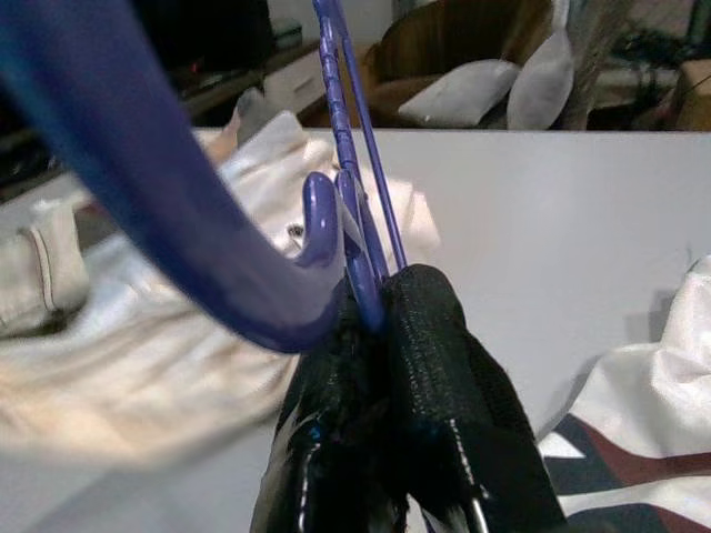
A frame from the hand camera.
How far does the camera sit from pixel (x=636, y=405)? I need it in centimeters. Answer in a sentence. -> Pixel (x=636, y=405) appears at a camera distance of 27.7 centimetres.
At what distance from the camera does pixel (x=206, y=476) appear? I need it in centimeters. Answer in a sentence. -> The distance between the lens and pixel (x=206, y=476) is 23.4 centimetres.
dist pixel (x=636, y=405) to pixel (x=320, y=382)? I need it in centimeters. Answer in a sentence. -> From pixel (x=636, y=405) to pixel (x=320, y=382) it is 28.8 centimetres.
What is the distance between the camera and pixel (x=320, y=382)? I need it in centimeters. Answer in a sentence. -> The depth at pixel (x=320, y=382) is 6.4 centimetres.
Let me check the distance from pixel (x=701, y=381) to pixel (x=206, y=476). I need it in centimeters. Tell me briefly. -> Straight-line distance, pixel (x=701, y=381) to pixel (x=206, y=476): 31.3 centimetres.
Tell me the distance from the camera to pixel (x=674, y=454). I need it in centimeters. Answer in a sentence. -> Looking through the camera, pixel (x=674, y=454) is about 25.2 centimetres away.
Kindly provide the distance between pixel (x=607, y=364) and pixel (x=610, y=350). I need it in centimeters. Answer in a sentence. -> As the crow flies, pixel (x=607, y=364) to pixel (x=610, y=350) is 4.2 centimetres.
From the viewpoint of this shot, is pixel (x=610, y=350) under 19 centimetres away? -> no
